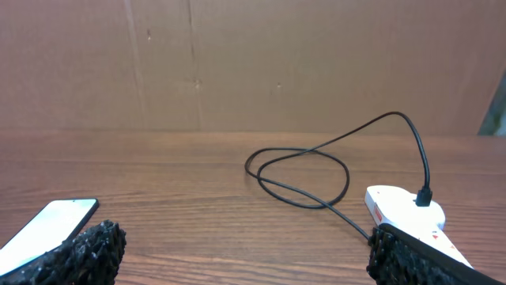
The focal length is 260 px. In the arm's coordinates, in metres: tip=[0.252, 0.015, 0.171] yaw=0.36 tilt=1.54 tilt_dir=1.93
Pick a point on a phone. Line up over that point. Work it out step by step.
Phone: pixel (58, 222)
Where the gripper would land: below the image
Offset right in the image ≈ -0.267 m
Offset up in the image ≈ 0.193 m
Image right, in the arm's axes = (cos(yaw), sin(yaw)) = (cos(0.36), sin(0.36)) = (0.936, 0.352)
Image up, in the arm's axes = (-sin(yaw), cos(yaw)) = (-0.352, 0.936)
Move = offset right × image right + offset up × image up = -0.267 × (0.936, 0.352) + 0.193 × (-0.352, 0.936) = (-0.318, 0.087) m
Goal = tip + move = (0.252, 0.015) + (-0.318, 0.087) = (-0.066, 0.102) m
Length of the move = √((-0.318)² + 0.087²) = 0.330 m
Lined up to begin with (within 0.02 m)? 0.330 ≥ 0.02, so no
